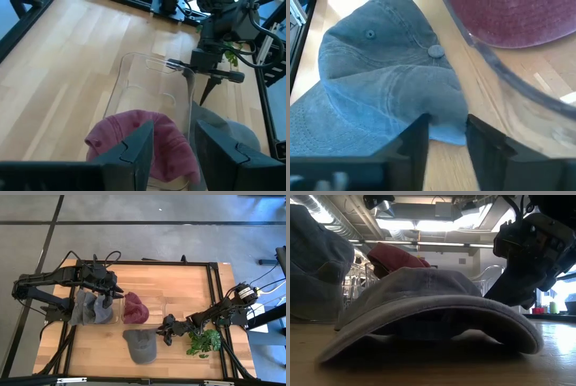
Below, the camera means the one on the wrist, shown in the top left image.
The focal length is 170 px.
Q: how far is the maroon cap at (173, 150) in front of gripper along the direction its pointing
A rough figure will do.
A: 13 centimetres
